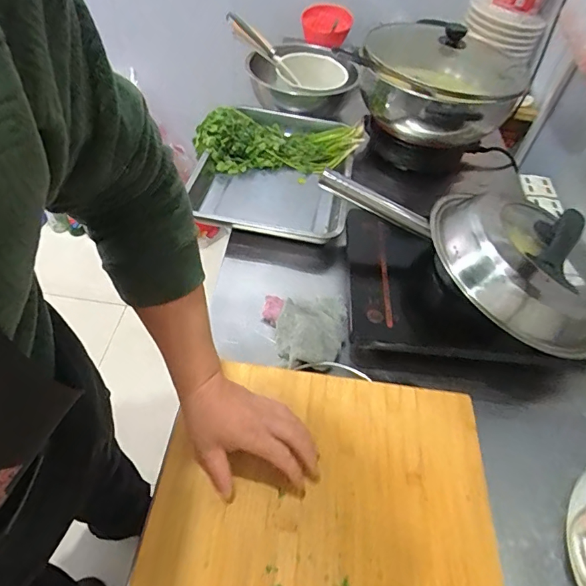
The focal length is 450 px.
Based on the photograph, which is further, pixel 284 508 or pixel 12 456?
pixel 284 508

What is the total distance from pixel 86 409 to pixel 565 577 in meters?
0.596

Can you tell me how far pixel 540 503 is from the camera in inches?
20.83

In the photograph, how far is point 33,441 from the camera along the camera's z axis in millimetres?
300

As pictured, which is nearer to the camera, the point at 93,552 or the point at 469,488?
the point at 469,488

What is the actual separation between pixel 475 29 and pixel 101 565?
5.393 feet

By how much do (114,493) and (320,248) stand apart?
72.8cm

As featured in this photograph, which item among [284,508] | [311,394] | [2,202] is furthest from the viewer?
[311,394]

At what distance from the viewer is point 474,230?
2.068 feet

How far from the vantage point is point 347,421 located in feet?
1.819

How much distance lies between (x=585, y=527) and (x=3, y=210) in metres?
0.560

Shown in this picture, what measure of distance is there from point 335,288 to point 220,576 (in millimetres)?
472

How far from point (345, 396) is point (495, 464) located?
0.207m

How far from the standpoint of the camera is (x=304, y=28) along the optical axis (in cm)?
129.8

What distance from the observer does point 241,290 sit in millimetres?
802

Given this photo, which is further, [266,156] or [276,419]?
[266,156]

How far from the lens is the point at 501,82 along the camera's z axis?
909 mm

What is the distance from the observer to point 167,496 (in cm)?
48.0

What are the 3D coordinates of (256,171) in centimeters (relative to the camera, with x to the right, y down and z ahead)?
(-7.6, -25.4, 93.4)

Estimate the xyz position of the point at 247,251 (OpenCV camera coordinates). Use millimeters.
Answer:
(-82, -75, 800)

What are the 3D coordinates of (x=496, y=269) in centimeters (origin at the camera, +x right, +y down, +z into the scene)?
(27.3, -3.2, 60.0)

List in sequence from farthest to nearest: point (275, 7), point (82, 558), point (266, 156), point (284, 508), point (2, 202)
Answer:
1. point (275, 7)
2. point (82, 558)
3. point (266, 156)
4. point (284, 508)
5. point (2, 202)

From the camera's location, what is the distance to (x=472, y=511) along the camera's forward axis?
1.637ft
